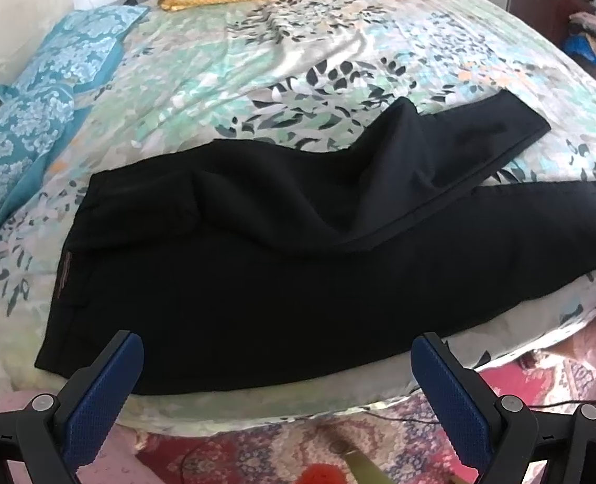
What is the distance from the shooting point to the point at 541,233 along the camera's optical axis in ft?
1.098

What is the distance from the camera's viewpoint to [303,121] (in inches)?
20.43

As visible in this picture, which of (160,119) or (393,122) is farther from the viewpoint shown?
(160,119)

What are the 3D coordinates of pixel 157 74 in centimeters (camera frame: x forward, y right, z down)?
(68.2, -34.7, -42.6)

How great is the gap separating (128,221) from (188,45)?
66.8 cm

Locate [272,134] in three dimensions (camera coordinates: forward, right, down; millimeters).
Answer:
(508, -41, -177)

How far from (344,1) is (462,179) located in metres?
0.844

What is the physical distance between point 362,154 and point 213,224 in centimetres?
20.2

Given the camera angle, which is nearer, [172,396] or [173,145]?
[172,396]

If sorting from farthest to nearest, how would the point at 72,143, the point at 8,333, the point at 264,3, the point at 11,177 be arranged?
1. the point at 264,3
2. the point at 72,143
3. the point at 11,177
4. the point at 8,333

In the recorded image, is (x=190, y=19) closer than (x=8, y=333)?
No

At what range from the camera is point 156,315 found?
12.88 inches

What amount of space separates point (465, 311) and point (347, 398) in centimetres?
15.0

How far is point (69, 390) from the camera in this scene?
0.065 m

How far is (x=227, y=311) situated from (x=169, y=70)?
2.189 ft

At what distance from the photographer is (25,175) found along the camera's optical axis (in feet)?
1.595

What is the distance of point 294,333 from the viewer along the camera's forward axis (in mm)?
307

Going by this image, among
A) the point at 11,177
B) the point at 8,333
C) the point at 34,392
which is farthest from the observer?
the point at 11,177

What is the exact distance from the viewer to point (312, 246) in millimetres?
341

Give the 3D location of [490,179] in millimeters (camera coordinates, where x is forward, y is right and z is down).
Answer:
(399, 277, -88)

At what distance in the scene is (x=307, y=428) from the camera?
24.97 inches

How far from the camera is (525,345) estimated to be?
289 mm

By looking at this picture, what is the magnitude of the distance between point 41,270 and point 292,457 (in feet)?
2.042
